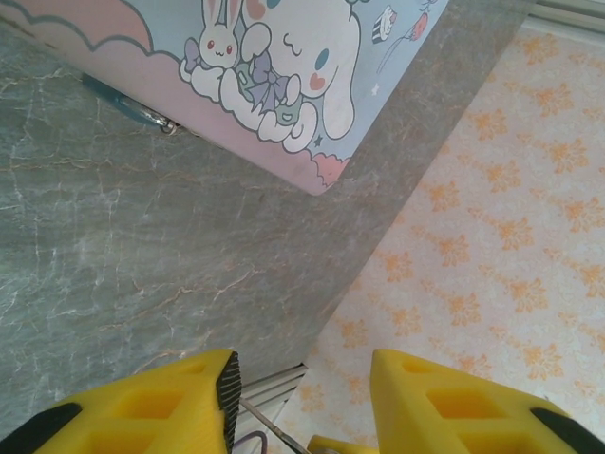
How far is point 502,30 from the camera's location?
524mm

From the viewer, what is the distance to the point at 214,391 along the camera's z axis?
74 mm

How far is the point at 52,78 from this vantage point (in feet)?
0.46

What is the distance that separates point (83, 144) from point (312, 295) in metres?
0.38

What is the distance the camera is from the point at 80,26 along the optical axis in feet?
0.25

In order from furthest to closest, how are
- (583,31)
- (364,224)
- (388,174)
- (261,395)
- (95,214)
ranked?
(583,31) > (261,395) > (364,224) > (388,174) > (95,214)

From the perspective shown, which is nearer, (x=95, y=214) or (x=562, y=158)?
(x=95, y=214)

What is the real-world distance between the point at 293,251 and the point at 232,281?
0.08 meters

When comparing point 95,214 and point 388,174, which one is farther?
point 388,174

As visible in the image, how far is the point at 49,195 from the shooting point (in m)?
0.16

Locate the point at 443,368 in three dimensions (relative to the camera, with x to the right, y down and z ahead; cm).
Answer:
(2.8, 2.9, 7.5)

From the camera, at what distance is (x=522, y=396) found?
2.55 inches

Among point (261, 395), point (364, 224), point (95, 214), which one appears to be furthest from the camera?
point (261, 395)

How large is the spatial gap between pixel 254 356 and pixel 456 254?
0.37 metres

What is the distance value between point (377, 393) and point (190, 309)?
0.24 m

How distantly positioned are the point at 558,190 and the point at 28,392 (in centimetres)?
67.5

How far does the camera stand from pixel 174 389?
2.75 inches

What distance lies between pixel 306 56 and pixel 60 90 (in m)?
0.10

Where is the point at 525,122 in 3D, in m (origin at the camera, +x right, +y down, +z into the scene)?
(0.363, -0.171, 0.607)

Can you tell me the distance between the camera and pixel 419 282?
62.7cm

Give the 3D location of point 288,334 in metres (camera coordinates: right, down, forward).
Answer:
(-0.019, 0.146, 0.505)

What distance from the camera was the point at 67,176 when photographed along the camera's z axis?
166 millimetres
